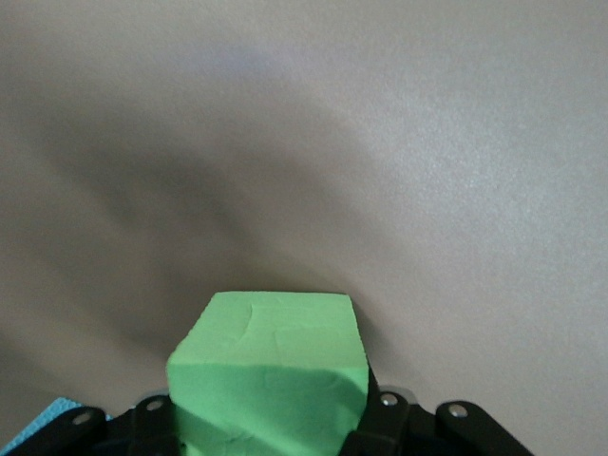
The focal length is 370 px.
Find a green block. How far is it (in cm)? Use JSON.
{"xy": [267, 374], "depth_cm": 10.5}
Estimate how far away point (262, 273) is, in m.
0.163
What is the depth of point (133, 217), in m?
0.163
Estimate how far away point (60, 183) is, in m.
0.163
